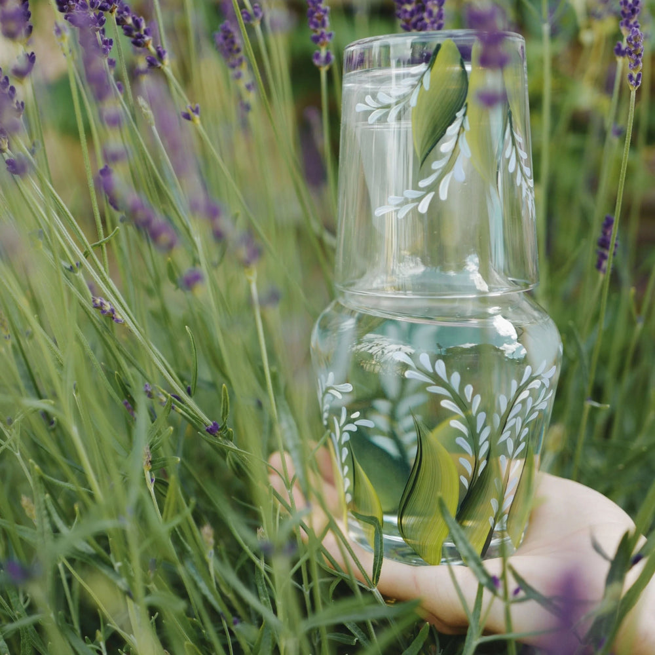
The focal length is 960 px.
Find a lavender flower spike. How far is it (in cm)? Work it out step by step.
Pixel: (234, 59)
Endpoints: (223, 23), (249, 109)
Apparent size = √((249 − 223)² + (109 − 23)²) = 90 px
Real size ≈ 3.7 cm
Depth = focal length × real size ÷ apparent size = 960 × 3.7 ÷ 90 = 39.5 cm
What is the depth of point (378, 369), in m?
0.34
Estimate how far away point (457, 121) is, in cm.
32.2
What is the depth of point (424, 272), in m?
0.34
